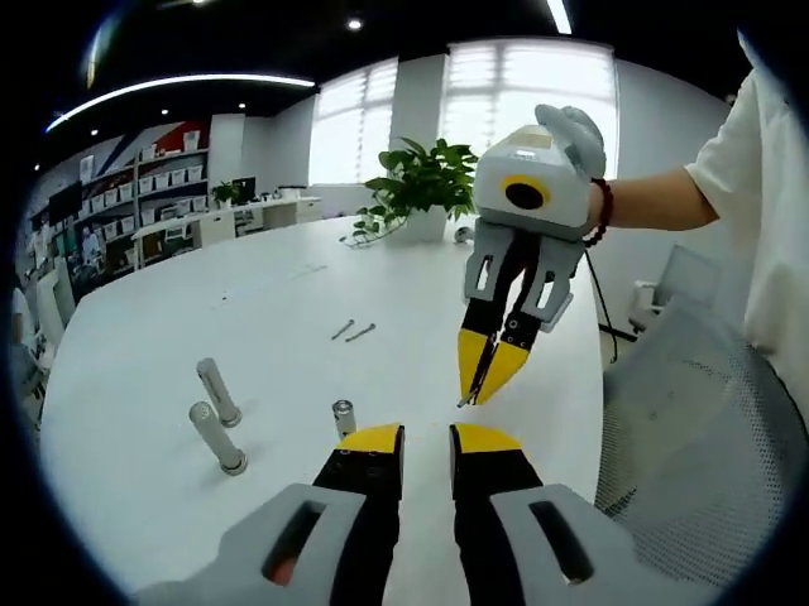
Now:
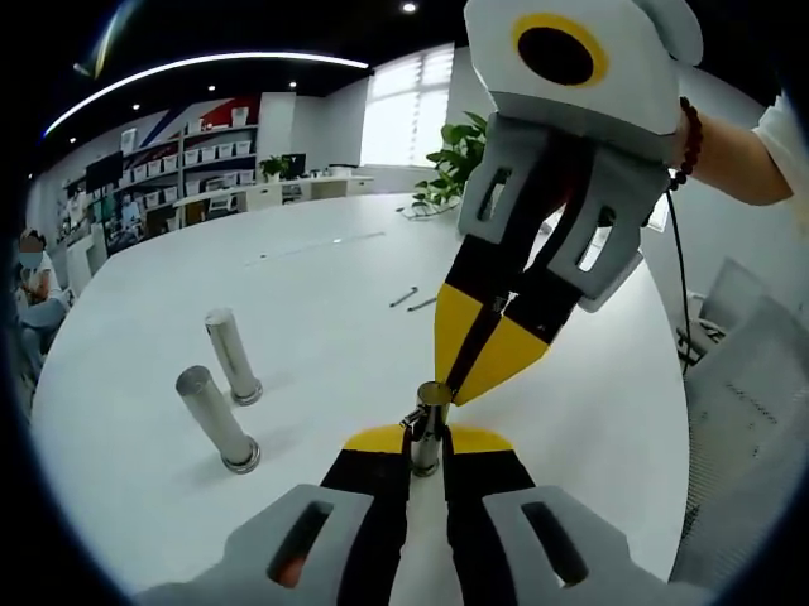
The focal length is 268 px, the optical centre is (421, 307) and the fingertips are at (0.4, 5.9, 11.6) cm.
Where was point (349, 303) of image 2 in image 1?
[301, 338]
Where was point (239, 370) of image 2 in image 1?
[223, 401]
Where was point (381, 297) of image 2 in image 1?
[326, 330]
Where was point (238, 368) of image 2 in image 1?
[222, 400]
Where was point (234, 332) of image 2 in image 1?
[217, 374]
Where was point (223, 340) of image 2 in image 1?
[210, 381]
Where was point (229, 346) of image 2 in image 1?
[215, 385]
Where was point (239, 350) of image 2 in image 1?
[222, 387]
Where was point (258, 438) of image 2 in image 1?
[244, 450]
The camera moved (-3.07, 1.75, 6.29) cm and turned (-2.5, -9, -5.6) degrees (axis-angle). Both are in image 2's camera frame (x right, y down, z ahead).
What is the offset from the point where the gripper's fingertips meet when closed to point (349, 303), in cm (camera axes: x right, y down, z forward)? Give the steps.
Same point in image 1: (301, 338)
Lens distortion: too large to triangulate
Estimated depth ≈ 27.7 cm
Right of the camera ≈ -7.7 cm
Down from the camera ≈ -0.4 cm
Offset = (right, down, depth) - fingertips = (-7.7, -0.4, 27.7) - (0.4, 5.9, 11.6) = (-8.1, -6.3, 16.1) cm
Would the fingertips close on that exact spot? no
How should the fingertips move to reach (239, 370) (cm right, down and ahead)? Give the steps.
Same point in image 1: (223, 401)
Lens distortion: too large to triangulate
Estimated depth ≈ 13.7 cm
Right of the camera ≈ -11.5 cm
Down from the camera ≈ 4.0 cm
Offset = (right, down, depth) - fingertips = (-11.5, 4.0, 13.7) - (0.4, 5.9, 11.6) = (-11.9, -1.9, 2.1) cm
Would the fingertips close on that exact spot? no
